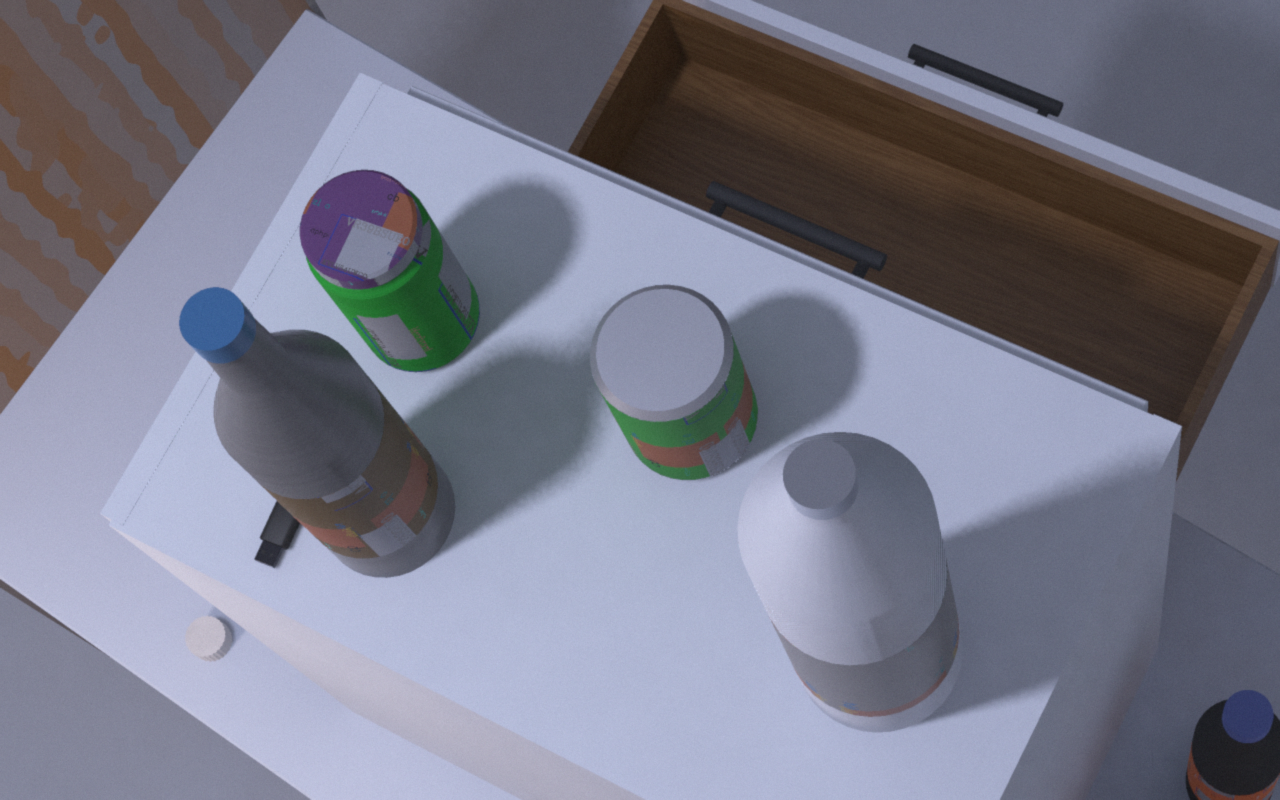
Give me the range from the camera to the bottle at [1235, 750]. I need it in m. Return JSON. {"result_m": 1.6}
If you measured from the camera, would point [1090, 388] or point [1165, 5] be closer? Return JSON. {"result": "point [1090, 388]"}
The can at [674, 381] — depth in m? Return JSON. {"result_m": 1.3}
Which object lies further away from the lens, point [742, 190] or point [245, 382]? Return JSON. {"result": "point [742, 190]"}
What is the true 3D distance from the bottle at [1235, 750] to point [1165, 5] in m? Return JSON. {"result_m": 1.5}
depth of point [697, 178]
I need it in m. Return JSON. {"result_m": 1.8}
